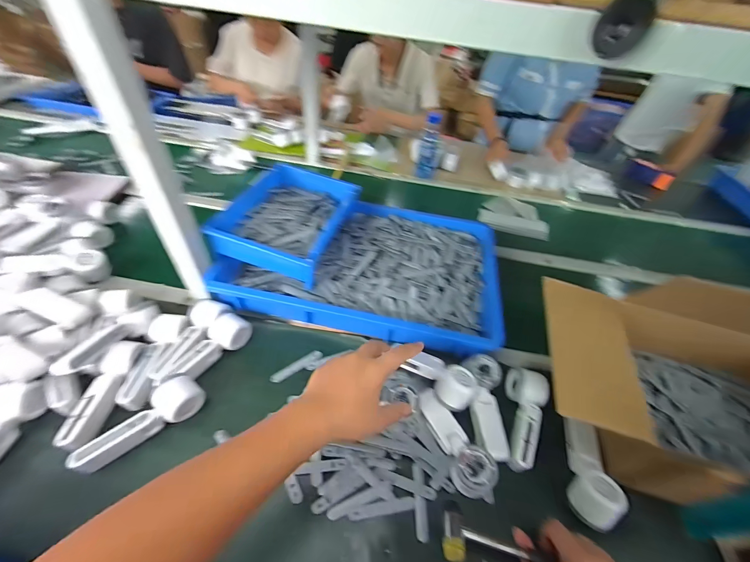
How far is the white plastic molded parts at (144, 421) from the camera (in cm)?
49.1
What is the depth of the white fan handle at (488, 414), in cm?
55.6
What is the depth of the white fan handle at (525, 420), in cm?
54.9
